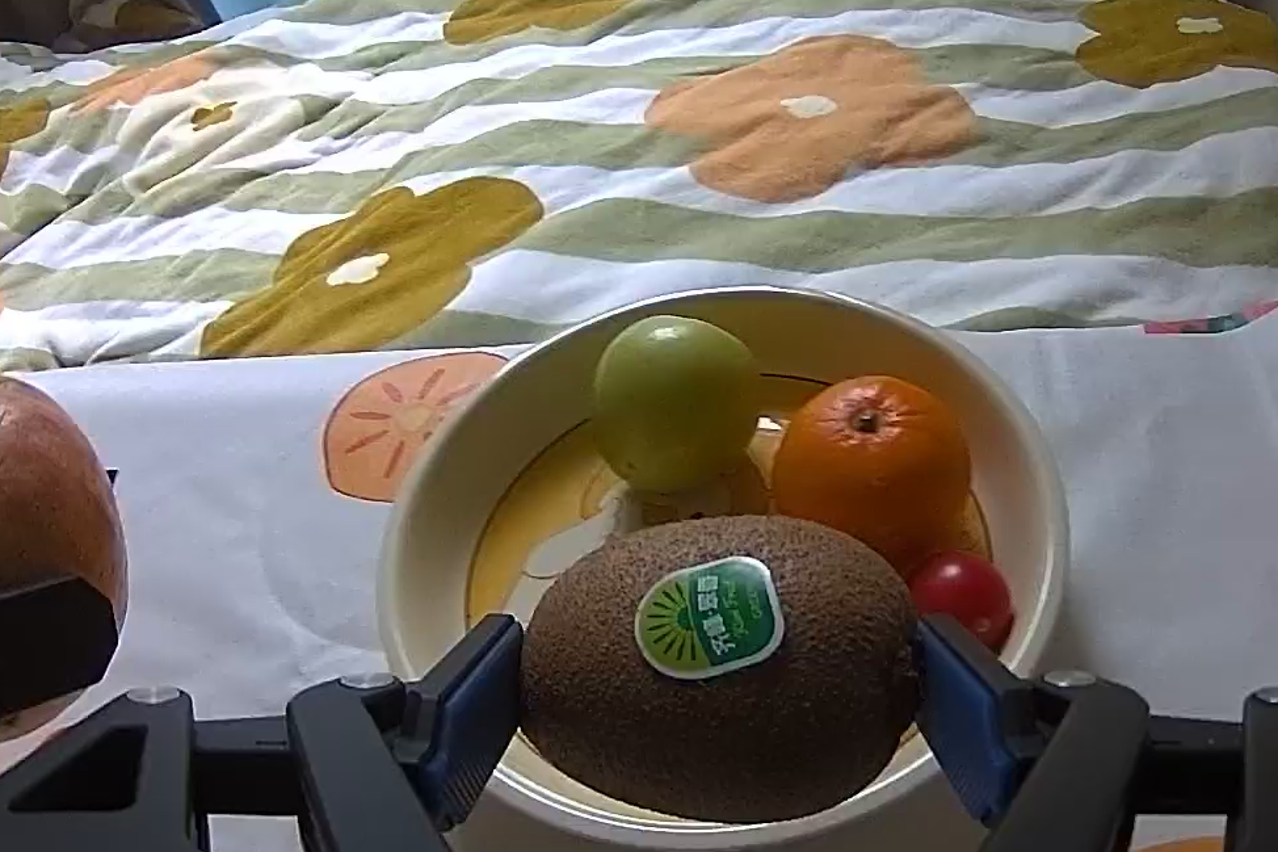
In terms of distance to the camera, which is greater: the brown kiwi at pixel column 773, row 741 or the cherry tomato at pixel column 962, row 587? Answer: the cherry tomato
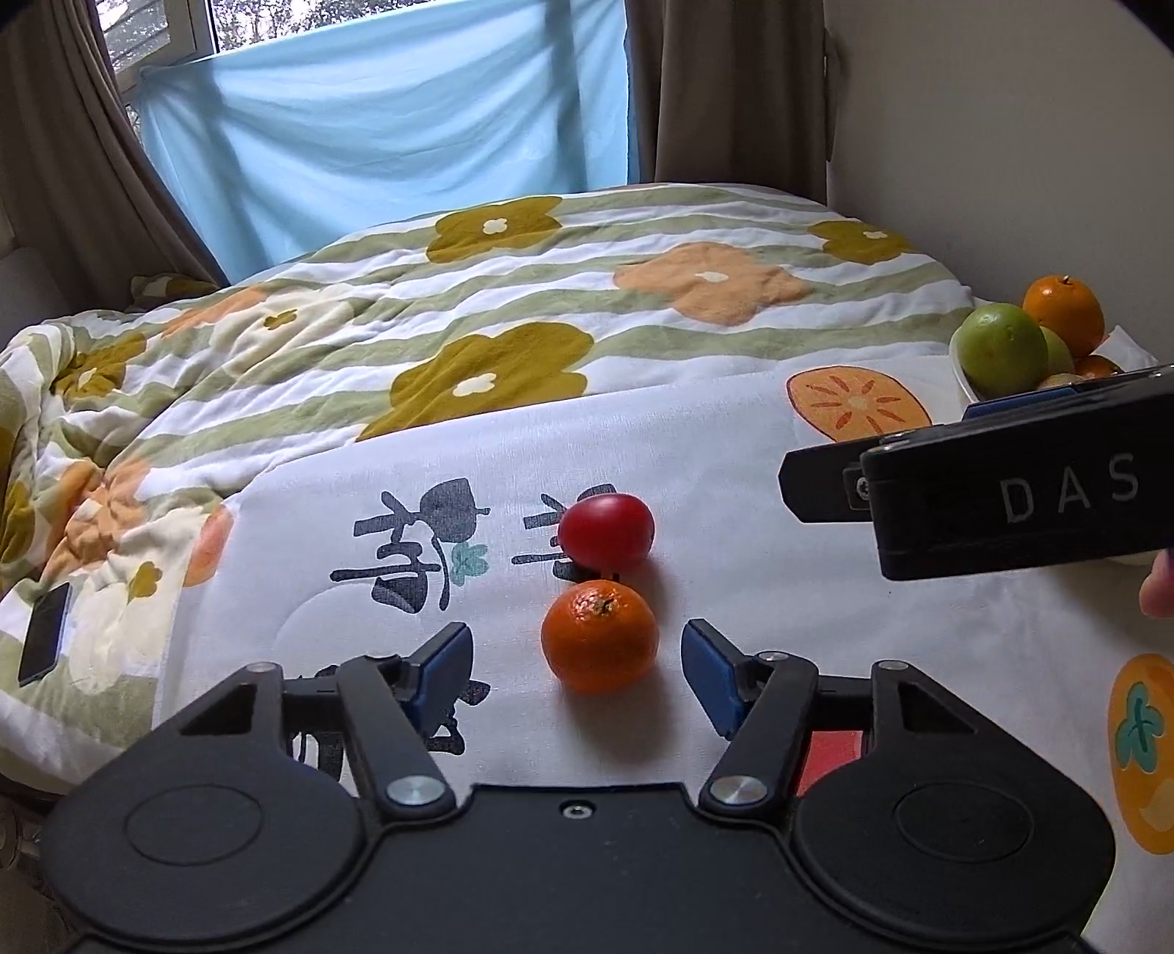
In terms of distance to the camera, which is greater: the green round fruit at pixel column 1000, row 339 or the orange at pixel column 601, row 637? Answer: the green round fruit
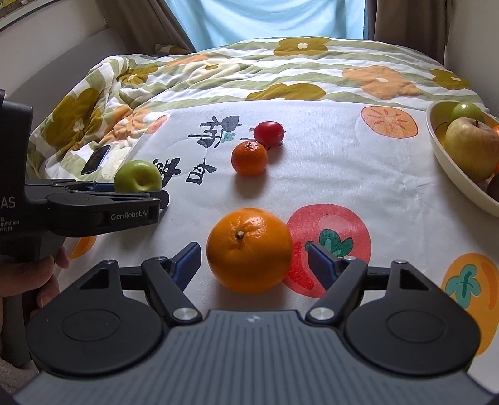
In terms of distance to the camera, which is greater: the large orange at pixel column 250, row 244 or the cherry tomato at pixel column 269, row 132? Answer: the cherry tomato
